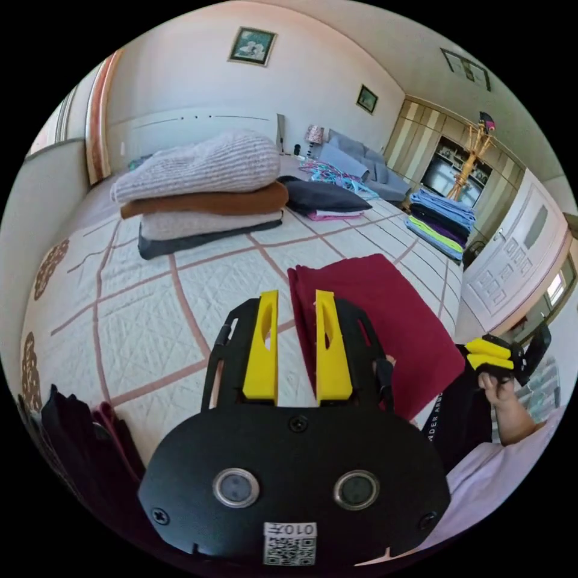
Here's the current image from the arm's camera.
From this vantage point, how far off is the spot at pixel [150, 329] (cm)?
23.4 centimeters
Could you work out the distance between the spot at pixel [289, 149] and the spot at pixel [355, 155] (cm)?
122.5 centimeters
The spot at pixel [326, 272] vs the spot at pixel [355, 155]: is the first one farther from the camera? (yes/no)
no
Find the depth of the spot at pixel [307, 303]. Use cm.
31.9 centimeters
Find which of the spot at pixel [321, 201] and the spot at pixel [149, 307] lies farther from the camera.
the spot at pixel [321, 201]
At what distance from the camera does the spot at pixel [289, 149] appear (cm)?
201.1 centimeters
